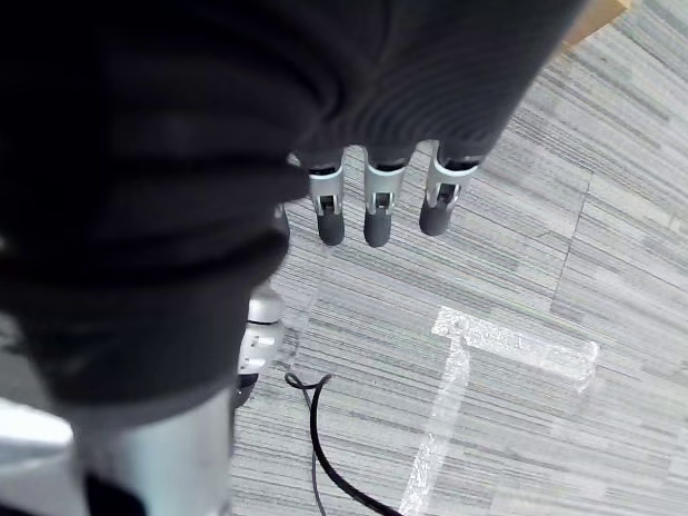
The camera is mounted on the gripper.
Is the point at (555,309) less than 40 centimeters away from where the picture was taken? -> no
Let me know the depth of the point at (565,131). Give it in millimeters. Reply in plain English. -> Along the camera's viewing axis, the point at (565,131) is 757 millimeters out.
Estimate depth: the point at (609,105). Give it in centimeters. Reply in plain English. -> From the viewpoint of this photo, the point at (609,105) is 78.8 centimeters away.
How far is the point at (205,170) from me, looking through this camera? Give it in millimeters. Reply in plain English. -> The point at (205,170) has a depth from the camera of 59 millimeters.
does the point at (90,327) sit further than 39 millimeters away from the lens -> yes
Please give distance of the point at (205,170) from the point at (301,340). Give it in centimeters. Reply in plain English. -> The real-world distance between the point at (205,170) and the point at (301,340) is approximately 55.4 centimeters.
